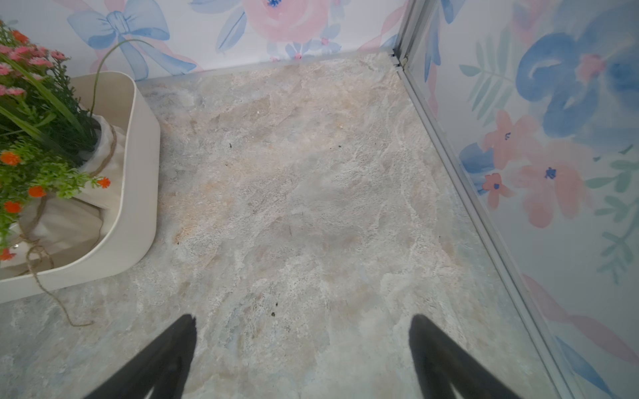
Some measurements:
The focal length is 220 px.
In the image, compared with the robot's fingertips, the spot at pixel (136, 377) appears lower.
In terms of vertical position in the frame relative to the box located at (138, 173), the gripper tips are further down.
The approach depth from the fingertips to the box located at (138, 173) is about 0.20 meters.
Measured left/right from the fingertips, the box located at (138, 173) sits 0.21 meters to the left.
